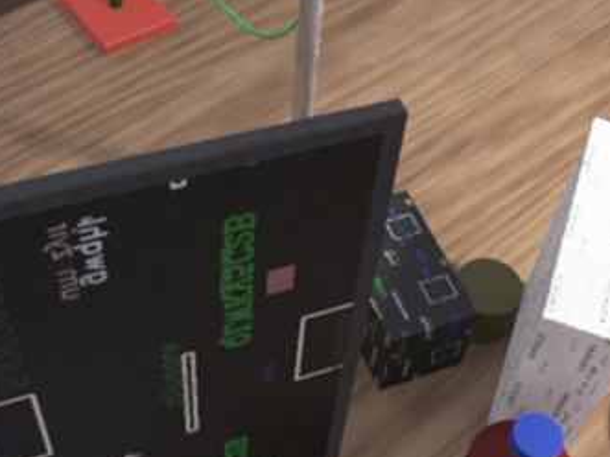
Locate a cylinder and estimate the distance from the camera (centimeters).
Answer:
[491, 297], 76.8 centimeters

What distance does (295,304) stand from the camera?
0.42m

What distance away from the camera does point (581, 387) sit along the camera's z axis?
610 mm

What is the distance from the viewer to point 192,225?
357 mm

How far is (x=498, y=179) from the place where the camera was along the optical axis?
0.91m
